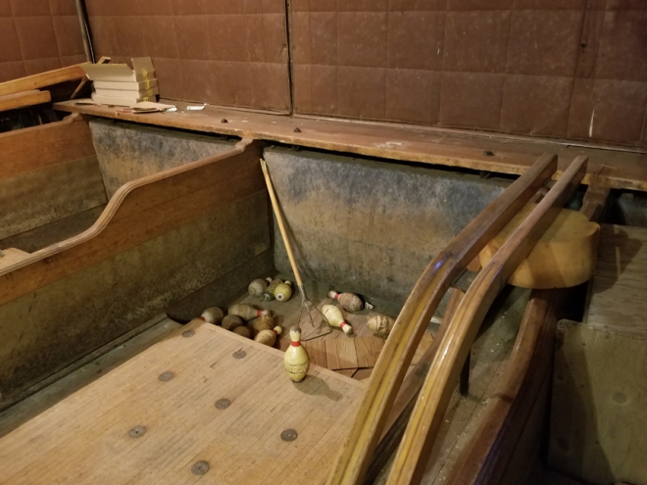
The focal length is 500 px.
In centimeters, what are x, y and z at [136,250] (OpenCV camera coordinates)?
(-91, 4, 245)

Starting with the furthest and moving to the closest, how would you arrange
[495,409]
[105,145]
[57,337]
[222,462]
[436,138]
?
[105,145], [436,138], [57,337], [222,462], [495,409]

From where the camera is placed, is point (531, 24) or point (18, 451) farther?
point (531, 24)

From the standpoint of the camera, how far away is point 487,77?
2.58m

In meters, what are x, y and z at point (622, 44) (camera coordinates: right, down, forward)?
(1.31, -0.87, 2.21)

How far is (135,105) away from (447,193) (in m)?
2.52

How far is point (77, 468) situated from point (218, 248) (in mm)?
1384

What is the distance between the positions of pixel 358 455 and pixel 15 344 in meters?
1.67

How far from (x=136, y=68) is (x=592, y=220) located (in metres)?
3.42

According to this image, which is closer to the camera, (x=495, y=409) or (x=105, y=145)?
(x=495, y=409)

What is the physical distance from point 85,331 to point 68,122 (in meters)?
2.08

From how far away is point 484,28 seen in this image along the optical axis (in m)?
2.50

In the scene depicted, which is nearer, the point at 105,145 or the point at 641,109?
the point at 641,109

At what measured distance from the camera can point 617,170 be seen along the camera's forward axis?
2.04 m

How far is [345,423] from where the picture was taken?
6.40 ft

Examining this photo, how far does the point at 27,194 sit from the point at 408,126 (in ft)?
8.70

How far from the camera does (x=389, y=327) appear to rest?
2.62m

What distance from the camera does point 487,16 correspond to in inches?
97.4

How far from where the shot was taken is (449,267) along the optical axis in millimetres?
1140

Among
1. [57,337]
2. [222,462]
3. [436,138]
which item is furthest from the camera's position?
[436,138]

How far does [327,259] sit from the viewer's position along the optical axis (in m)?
2.99

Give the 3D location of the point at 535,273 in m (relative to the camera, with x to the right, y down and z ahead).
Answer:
(0.61, 0.09, 1.43)

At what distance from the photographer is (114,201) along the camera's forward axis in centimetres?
228
